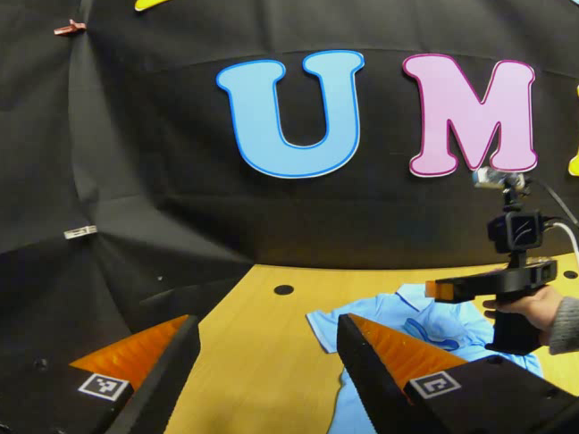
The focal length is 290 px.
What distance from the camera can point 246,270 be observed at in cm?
86.0

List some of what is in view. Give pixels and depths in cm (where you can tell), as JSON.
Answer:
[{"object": "shirt", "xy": [402, 323], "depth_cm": 56.4}, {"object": "cable", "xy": [578, 256]}]

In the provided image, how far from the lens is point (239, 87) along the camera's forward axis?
0.59m

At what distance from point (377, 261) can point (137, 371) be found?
75.5 cm

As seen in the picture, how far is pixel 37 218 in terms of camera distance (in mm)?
499

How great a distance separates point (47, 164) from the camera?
20.46 inches

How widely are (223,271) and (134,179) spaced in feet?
1.33

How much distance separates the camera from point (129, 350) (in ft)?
0.32

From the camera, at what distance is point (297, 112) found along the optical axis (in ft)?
1.94

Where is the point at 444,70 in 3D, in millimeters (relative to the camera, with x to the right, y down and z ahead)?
(347, -348, 477)

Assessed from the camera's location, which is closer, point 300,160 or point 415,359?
point 415,359

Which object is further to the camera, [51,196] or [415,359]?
[51,196]

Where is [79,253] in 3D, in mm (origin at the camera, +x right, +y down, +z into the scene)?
(-561, 126, 616)

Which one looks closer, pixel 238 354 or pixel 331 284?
pixel 238 354

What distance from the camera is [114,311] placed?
709 mm

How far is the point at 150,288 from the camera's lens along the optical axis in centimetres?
78.9

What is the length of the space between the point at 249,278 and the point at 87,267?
0.47m

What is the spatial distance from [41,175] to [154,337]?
69.5 centimetres
